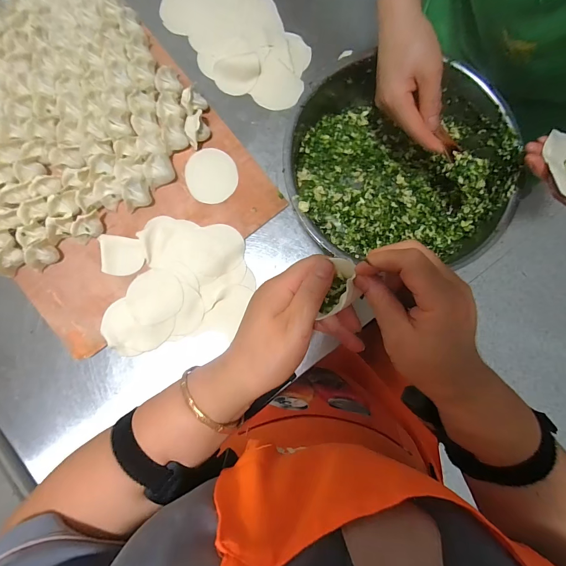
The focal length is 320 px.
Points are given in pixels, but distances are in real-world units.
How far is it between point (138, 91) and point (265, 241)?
25.8cm

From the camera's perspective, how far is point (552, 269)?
1.152m

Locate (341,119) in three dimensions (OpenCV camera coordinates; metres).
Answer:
(0.081, -0.225, 0.440)

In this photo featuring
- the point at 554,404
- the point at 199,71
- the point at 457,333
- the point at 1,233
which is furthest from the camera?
the point at 554,404

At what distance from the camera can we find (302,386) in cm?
46.1

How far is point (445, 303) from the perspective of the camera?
0.216 metres

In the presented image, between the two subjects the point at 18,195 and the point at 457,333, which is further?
the point at 18,195

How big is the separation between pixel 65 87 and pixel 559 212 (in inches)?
56.68

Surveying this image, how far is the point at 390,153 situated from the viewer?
45.3 cm

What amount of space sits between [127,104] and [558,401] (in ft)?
4.962

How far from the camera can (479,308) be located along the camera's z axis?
1.178 meters

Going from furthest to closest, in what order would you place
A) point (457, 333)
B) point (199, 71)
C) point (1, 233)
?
point (199, 71) → point (1, 233) → point (457, 333)

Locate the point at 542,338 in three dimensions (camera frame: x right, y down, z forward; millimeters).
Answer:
(901, 191, 1112)

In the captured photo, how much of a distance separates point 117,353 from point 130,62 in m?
0.388

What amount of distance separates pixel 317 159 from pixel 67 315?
15.82 inches

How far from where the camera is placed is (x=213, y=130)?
46.1 centimetres

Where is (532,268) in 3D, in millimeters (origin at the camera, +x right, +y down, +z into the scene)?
(937, -55, 1203)

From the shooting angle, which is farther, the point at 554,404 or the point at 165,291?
the point at 554,404

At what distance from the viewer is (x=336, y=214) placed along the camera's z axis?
43.0 centimetres

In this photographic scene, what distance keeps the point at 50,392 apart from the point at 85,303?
0.124m

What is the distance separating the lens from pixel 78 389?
42.4 centimetres

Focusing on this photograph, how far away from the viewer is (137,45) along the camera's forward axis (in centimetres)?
43.5

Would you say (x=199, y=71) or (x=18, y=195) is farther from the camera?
(x=199, y=71)
